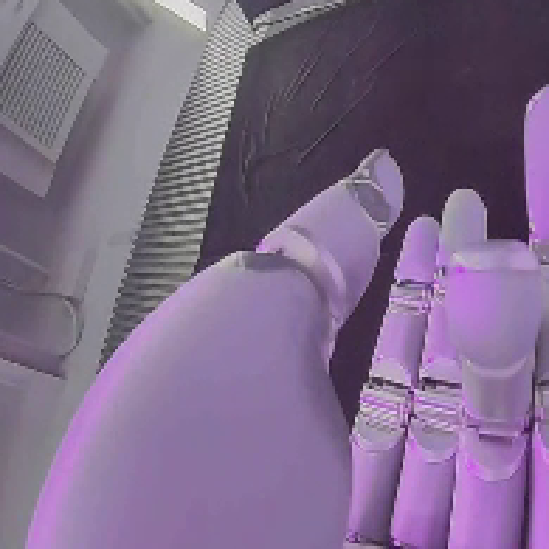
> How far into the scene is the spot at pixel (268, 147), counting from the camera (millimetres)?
1147 mm
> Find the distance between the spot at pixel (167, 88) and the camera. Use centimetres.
176.6 cm
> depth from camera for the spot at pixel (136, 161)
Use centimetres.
174.4 cm
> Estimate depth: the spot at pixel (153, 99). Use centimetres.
182.7 cm
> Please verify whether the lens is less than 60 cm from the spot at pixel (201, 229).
No
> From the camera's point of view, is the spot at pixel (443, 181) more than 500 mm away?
Yes
